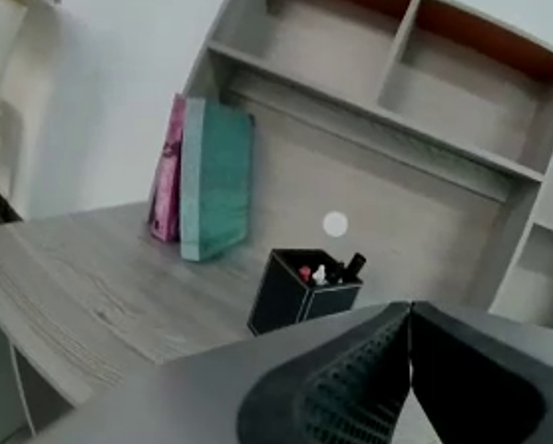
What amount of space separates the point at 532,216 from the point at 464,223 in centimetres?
15.9

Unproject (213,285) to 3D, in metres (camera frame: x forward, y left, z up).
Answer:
(0.492, 0.096, -0.096)

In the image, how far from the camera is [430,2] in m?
0.350

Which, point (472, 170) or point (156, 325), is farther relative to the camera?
point (472, 170)

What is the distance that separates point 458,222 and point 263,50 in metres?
0.532

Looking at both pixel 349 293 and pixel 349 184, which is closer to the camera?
pixel 349 293

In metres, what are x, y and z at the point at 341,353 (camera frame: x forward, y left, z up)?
(0.077, -0.015, -0.034)

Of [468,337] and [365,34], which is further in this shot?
[365,34]

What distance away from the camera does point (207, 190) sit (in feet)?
1.697

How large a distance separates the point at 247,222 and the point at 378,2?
50.9 centimetres

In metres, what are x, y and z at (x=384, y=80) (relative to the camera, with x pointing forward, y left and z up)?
(0.390, -0.148, 0.208)

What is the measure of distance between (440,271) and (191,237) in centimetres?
45.4

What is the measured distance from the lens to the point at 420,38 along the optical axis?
458 mm

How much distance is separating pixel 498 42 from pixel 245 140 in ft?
1.671

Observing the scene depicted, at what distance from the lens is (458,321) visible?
84 millimetres

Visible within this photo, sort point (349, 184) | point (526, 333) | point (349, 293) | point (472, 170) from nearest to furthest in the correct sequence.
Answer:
point (526, 333) < point (349, 293) < point (472, 170) < point (349, 184)

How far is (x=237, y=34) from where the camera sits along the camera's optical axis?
20.83 inches

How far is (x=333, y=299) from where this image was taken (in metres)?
0.355

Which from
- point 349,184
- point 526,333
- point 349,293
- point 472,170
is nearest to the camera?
point 526,333

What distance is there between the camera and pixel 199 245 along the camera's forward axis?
20.26 inches

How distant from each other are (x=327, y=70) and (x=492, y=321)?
568 mm

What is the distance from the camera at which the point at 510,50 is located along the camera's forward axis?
1.146 feet

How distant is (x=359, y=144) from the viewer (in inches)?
21.35
